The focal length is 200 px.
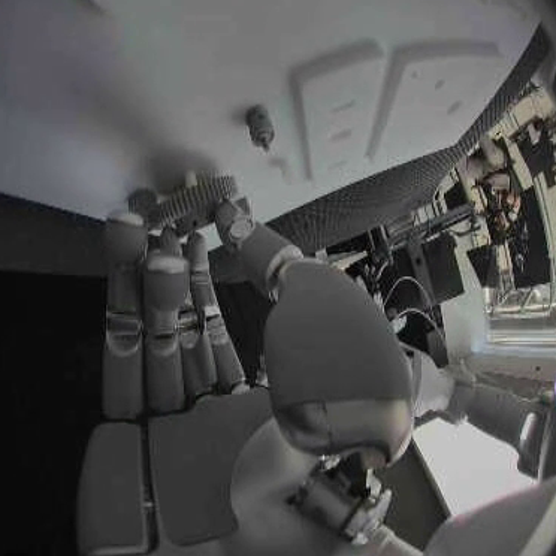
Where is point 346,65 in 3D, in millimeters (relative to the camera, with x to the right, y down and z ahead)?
(38, -86, 79)

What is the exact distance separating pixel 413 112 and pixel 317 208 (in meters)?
0.174

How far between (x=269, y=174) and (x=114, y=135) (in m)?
0.122

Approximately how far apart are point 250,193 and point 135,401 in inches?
6.38

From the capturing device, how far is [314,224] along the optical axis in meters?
0.366

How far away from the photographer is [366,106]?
111 mm

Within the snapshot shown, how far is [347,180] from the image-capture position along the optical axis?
0.741ft

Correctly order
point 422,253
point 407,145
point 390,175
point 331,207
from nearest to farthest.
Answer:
point 407,145 → point 390,175 → point 331,207 → point 422,253

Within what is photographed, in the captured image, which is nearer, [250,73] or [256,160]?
[250,73]

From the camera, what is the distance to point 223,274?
1.614 feet

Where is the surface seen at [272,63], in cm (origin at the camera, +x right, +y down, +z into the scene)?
(0.0, -8.1, 7.5)

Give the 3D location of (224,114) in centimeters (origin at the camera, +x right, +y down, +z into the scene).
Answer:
(-2.7, -7.2, 9.3)

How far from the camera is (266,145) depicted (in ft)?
0.332

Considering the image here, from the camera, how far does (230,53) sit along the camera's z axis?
64 mm

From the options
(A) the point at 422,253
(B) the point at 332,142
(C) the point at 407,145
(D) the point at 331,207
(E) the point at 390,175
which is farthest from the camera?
(A) the point at 422,253

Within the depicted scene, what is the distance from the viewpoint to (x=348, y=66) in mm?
79

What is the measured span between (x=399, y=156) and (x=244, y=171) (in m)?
0.184

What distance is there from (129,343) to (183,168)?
0.096 metres

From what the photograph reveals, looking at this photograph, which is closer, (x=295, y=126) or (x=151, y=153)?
(x=151, y=153)

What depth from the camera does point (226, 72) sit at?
0.072 meters

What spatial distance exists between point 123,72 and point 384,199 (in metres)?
0.413

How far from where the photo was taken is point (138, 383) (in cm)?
6.8

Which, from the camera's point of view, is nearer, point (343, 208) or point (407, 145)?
point (407, 145)
